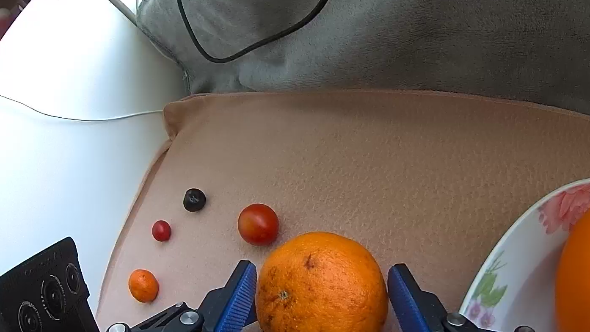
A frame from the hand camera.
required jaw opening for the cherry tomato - 32 mm
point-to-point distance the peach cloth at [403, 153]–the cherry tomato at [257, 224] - 114 mm
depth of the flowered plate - 95 mm
